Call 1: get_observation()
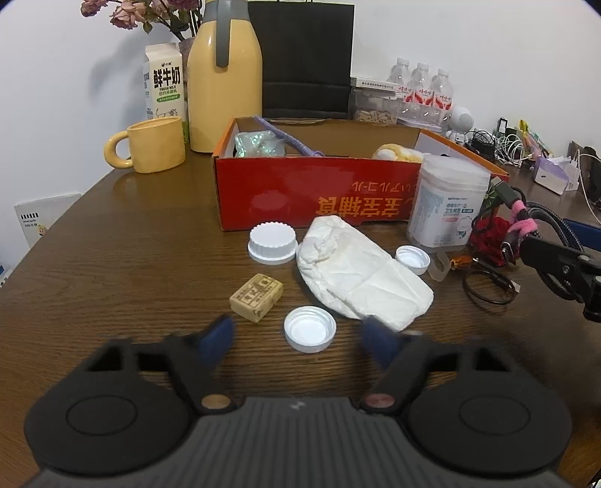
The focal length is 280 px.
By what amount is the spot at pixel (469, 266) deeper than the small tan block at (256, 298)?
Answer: Just about 4.8 cm.
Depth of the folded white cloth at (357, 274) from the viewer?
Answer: Somewhere near 18.6 cm.
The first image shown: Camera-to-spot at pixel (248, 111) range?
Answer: Roughly 44.1 cm from the viewpoint.
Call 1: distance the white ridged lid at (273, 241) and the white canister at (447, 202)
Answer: About 14.7 cm.
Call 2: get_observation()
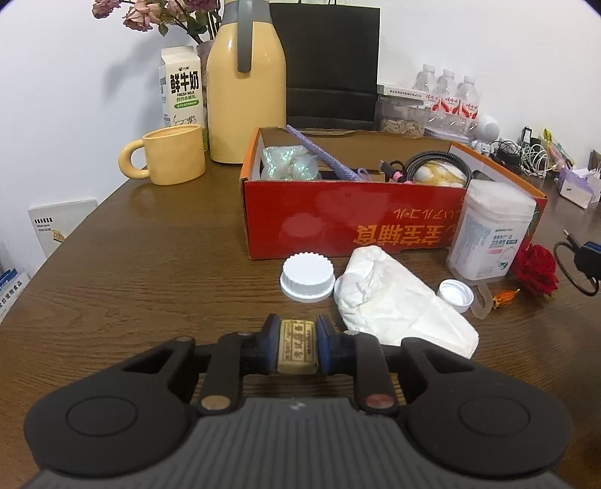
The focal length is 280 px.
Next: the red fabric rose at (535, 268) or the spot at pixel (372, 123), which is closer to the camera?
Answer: Closer: the red fabric rose at (535, 268)
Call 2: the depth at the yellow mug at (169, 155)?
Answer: Depth: 35.5 cm.
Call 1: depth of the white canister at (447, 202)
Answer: That's 20.7 cm.
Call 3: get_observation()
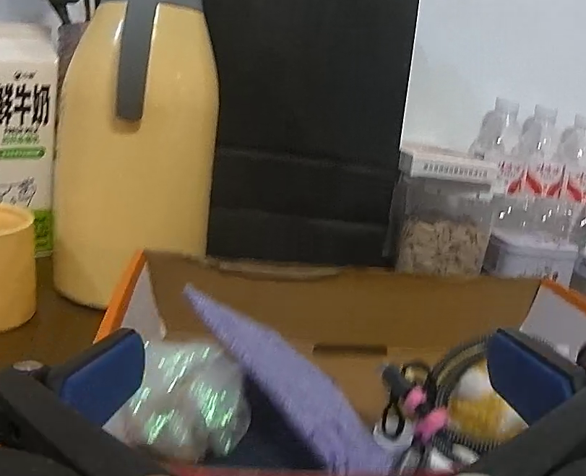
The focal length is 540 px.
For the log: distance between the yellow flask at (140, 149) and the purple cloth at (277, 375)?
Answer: My estimate is 22.1 cm.
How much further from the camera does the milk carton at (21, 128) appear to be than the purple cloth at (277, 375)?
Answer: by 21.3 cm
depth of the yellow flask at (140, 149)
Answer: It's 39.4 cm away.
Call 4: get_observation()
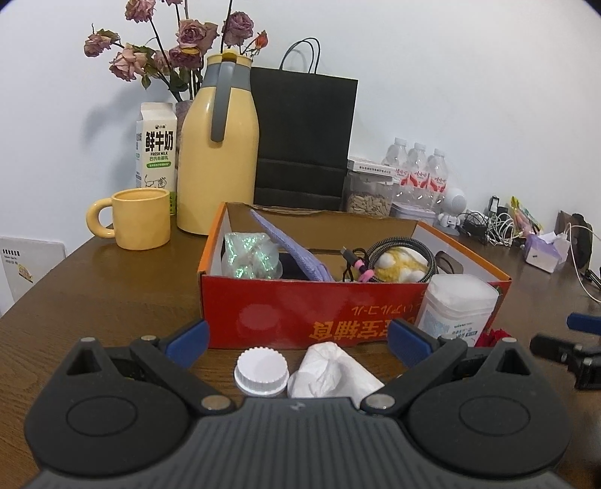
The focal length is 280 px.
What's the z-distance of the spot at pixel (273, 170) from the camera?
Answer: 56.5 cm, roughly.
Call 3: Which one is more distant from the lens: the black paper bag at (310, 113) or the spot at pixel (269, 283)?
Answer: It would be the black paper bag at (310, 113).
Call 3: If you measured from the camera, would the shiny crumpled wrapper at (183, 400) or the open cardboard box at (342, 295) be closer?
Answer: The shiny crumpled wrapper.
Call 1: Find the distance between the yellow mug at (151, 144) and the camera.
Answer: Approximately 36.3 cm.
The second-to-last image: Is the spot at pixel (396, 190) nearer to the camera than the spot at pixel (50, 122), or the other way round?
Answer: The spot at pixel (50, 122), it seems.
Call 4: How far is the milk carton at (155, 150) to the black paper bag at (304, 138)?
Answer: Close to 30.0 cm.
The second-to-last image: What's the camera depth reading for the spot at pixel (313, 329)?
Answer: Maybe 40.2 cm.
